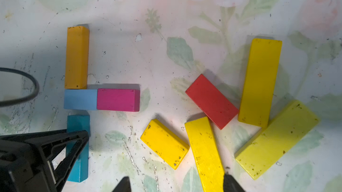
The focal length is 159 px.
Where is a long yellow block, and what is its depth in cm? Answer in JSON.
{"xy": [206, 157], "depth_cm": 18.7}
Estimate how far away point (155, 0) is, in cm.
23.0
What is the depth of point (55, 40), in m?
0.278
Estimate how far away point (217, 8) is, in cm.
20.5
